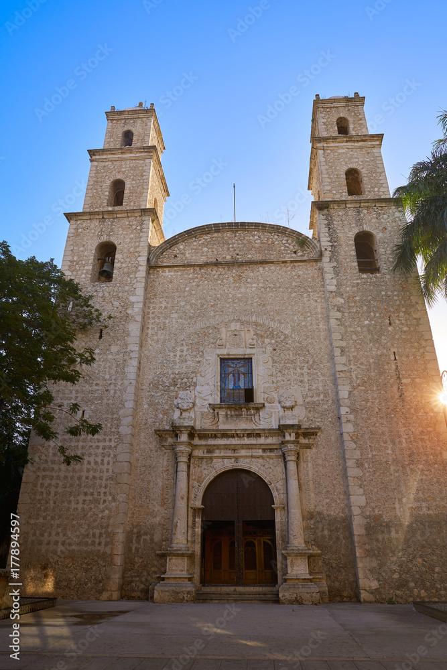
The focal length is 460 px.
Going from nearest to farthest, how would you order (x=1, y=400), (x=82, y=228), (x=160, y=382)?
1. (x=1, y=400)
2. (x=160, y=382)
3. (x=82, y=228)

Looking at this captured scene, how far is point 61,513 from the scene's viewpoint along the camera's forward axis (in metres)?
10.8

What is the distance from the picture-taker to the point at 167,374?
12445 millimetres

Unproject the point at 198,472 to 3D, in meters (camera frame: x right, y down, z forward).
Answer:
(-0.63, 3.42, 11.36)

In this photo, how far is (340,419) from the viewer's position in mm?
11367

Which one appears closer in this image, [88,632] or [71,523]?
[88,632]

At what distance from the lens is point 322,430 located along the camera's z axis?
11.5 m

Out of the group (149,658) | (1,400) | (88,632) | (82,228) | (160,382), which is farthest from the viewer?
(82,228)

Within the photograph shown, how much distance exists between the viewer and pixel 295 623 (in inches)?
277

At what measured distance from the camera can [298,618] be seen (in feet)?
24.7

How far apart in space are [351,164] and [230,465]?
10.7 meters

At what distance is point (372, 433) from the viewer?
36.5 feet

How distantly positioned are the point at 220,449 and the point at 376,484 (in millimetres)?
3795

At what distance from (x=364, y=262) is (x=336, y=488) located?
24.2 feet

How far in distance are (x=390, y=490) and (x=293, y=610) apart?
354cm

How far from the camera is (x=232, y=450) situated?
452 inches

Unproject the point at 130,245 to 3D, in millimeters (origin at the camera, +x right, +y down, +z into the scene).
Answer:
(-2909, -2794, 14266)

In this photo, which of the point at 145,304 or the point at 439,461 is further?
the point at 145,304

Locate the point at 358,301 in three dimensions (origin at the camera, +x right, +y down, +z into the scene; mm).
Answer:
(3773, -948, 12797)

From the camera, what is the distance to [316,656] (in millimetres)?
4977

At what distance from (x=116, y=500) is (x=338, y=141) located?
13.4m

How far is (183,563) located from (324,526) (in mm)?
3307

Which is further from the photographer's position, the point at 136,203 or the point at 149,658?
the point at 136,203
